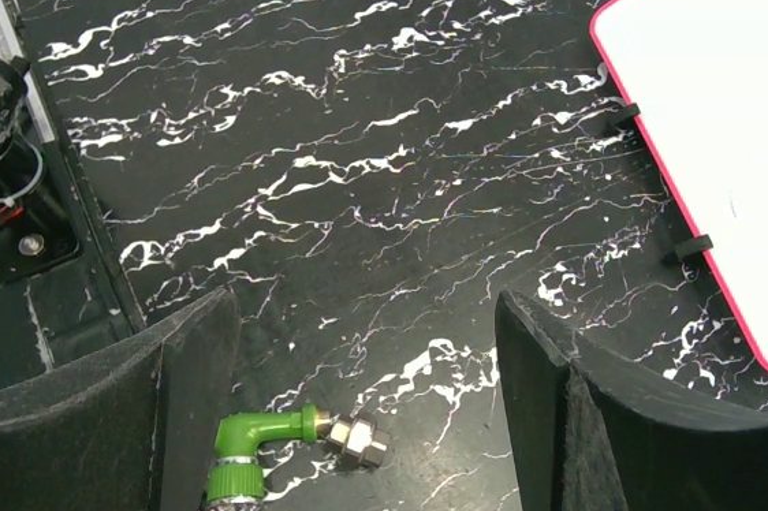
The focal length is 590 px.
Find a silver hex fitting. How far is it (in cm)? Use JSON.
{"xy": [362, 443], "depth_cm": 41.8}
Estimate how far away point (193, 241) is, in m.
0.518
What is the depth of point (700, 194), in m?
0.537
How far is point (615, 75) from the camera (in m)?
0.618
